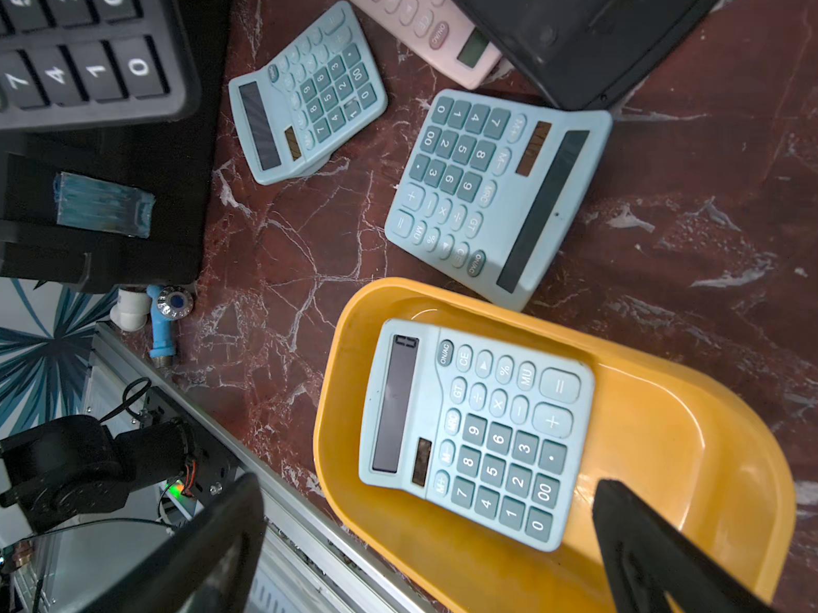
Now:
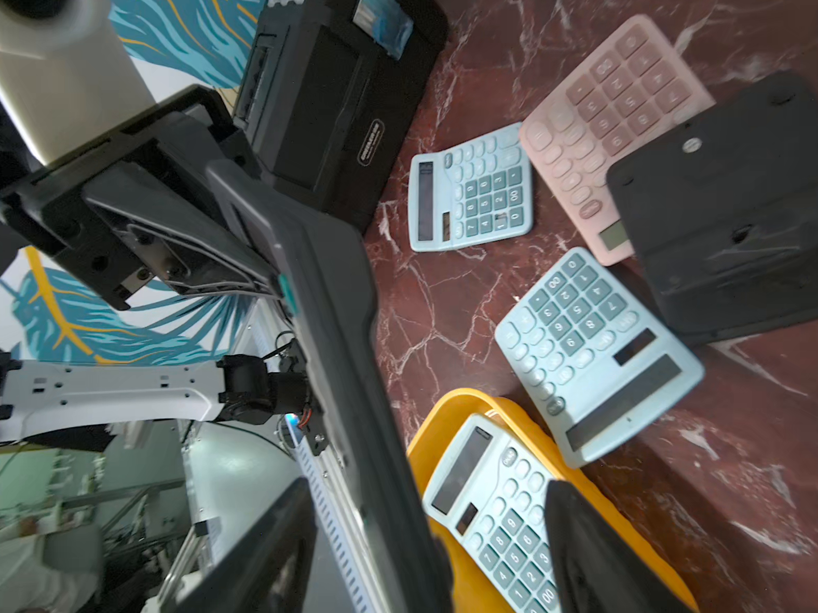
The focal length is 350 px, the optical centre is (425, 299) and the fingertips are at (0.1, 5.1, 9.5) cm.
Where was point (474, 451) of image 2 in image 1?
[402, 370]
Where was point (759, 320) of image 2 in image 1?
[638, 60]
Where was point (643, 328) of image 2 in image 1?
[535, 123]
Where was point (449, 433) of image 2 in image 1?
[365, 366]
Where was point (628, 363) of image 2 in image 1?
[534, 168]
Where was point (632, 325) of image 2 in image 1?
[524, 128]
